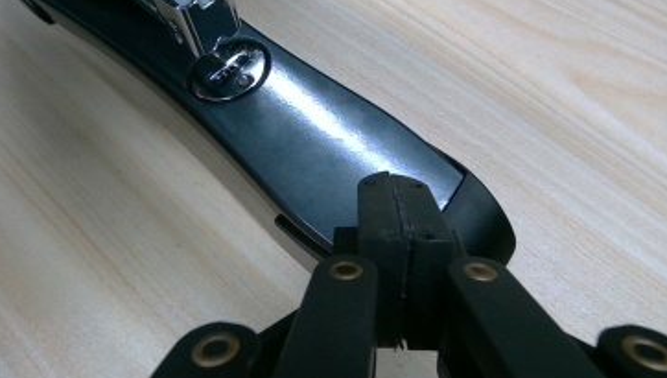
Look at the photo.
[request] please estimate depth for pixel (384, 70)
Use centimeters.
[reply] ~15.5 centimeters.
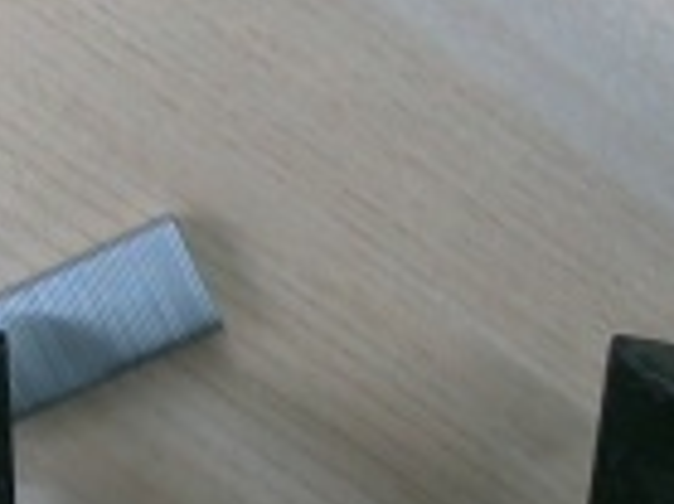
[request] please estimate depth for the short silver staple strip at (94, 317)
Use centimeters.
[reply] ~11.1 centimeters.
